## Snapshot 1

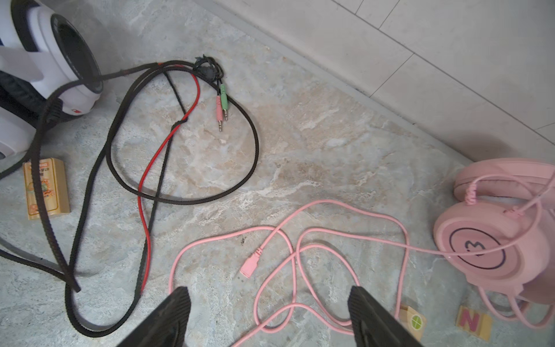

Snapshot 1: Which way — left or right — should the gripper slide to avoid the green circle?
left
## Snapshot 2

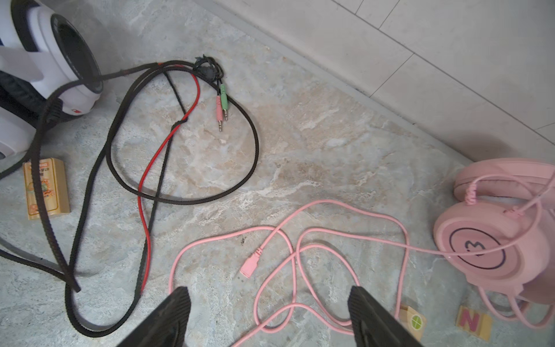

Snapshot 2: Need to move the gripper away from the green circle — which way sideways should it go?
left
